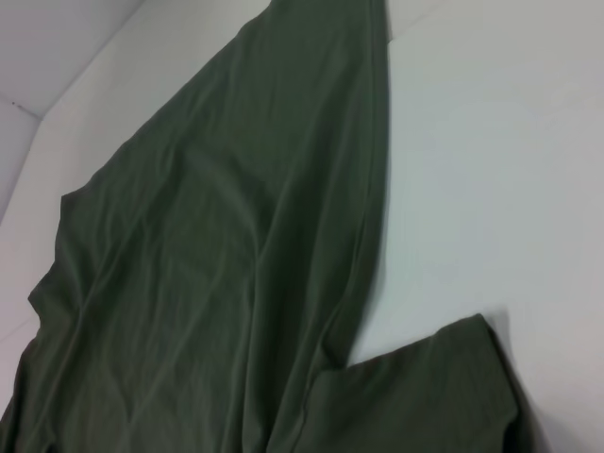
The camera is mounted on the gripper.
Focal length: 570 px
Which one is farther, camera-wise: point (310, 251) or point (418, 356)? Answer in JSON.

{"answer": "point (310, 251)"}

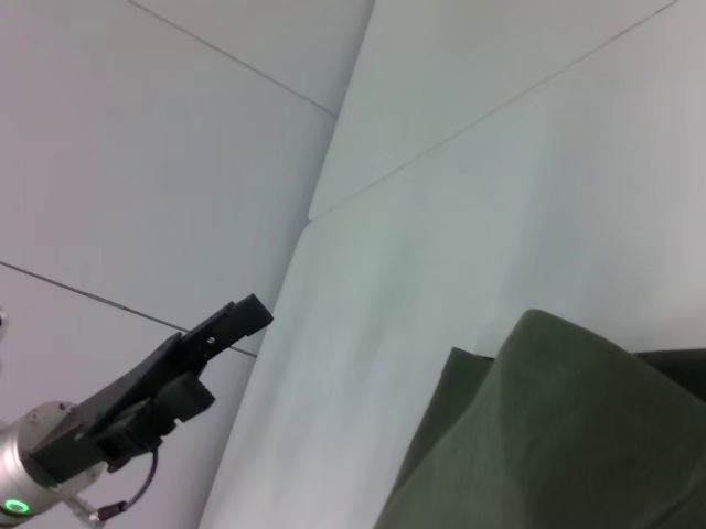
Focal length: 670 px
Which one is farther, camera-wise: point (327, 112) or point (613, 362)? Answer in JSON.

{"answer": "point (327, 112)"}

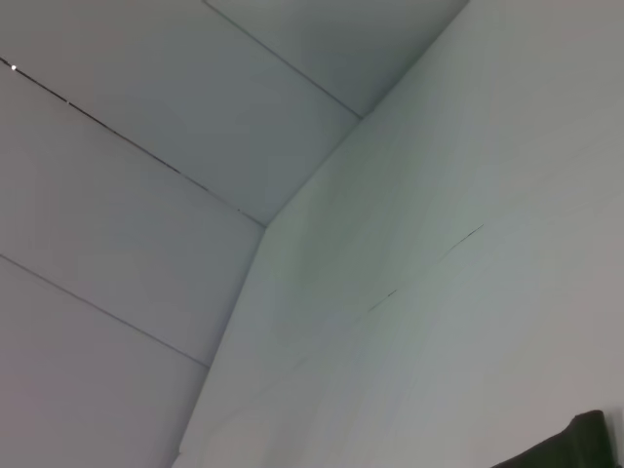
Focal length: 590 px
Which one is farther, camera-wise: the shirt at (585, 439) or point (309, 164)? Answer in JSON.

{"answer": "point (309, 164)"}

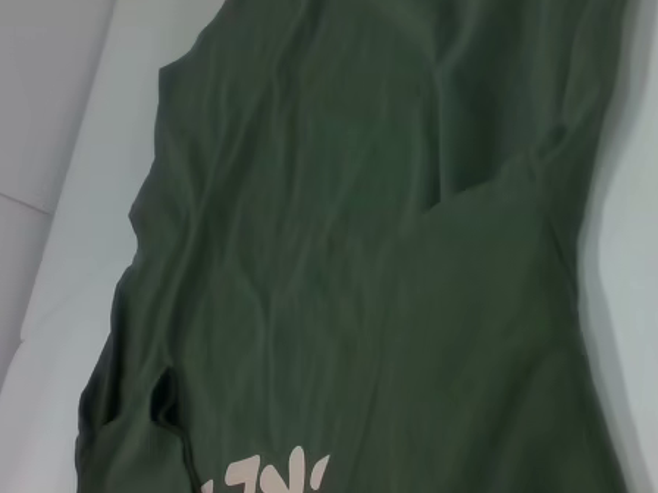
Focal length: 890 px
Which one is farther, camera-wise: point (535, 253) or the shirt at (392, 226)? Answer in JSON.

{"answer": "shirt at (392, 226)"}

